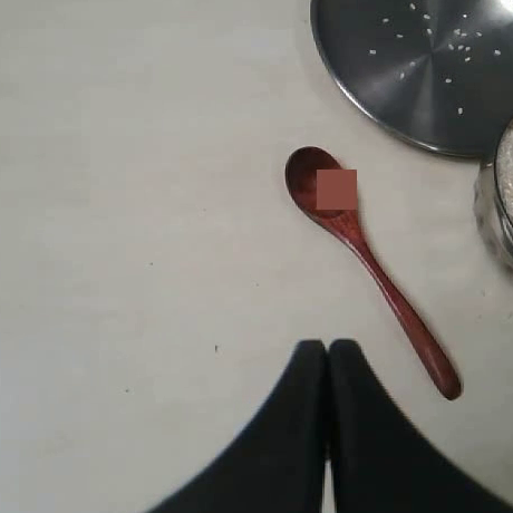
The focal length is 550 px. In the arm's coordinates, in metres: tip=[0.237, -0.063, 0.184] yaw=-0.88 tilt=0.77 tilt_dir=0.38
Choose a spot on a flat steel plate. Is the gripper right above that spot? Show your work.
Flat steel plate: at (434, 60)
Spot straight below the gripper: (218, 420)
Offset right in the picture ≈ 0.151 m
Offset up in the picture ≈ 0.270 m
Picture right, in the arm's axes = (cos(yaw), sin(yaw)) = (cos(-0.88), sin(-0.88)) = (0.637, -0.771)
Picture up, in the arm's axes = (-sin(yaw), cos(yaw)) = (0.771, 0.637)
Move = offset right × picture right + offset up × picture up = 0.151 × (0.637, -0.771) + 0.270 × (0.771, 0.637) = (0.304, 0.056) m
Target = tip + move = (0.237, -0.063) + (0.304, 0.056) = (0.541, -0.007) m
Length of the move = √(0.304² + 0.056²) = 0.309 m
Lined up (within 0.02 m)? 0.309 ≥ 0.02, so no
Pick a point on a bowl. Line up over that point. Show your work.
Bowl: at (490, 216)
Spot straight below the gripper: (218, 420)
Offset right in the picture ≈ 0.146 m
Offset up in the picture ≈ 0.115 m
Picture right, in the arm's axes = (cos(yaw), sin(yaw)) = (cos(-0.88), sin(-0.88)) = (0.637, -0.771)
Picture up, in the arm's axes = (-sin(yaw), cos(yaw)) = (0.771, 0.637)
Move = offset right × picture right + offset up × picture up = 0.146 × (0.637, -0.771) + 0.115 × (0.771, 0.637) = (0.182, -0.039) m
Target = tip + move = (0.237, -0.063) + (0.182, -0.039) = (0.419, -0.102) m
Length of the move = √(0.182² + (-0.039)²) = 0.186 m
Lined up already (within 0.02 m)? 0.186 ≥ 0.02, so no
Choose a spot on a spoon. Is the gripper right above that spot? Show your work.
Spoon: at (373, 272)
Spot straight below the gripper: (218, 420)
Offset right in the picture ≈ 0.089 m
Offset up in the picture ≈ 0.089 m
Picture right, in the arm's axes = (cos(yaw), sin(yaw)) = (cos(-0.88), sin(-0.88)) = (0.637, -0.771)
Picture up, in the arm's axes = (-sin(yaw), cos(yaw)) = (0.771, 0.637)
Move = offset right × picture right + offset up × picture up = 0.089 × (0.637, -0.771) + 0.089 × (0.771, 0.637) = (0.125, -0.012) m
Target = tip + move = (0.237, -0.063) + (0.125, -0.012) = (0.362, -0.075) m
Length of the move = √(0.125² + (-0.012)²) = 0.126 m
Lined up (within 0.02 m)? 0.126 ≥ 0.02, so no
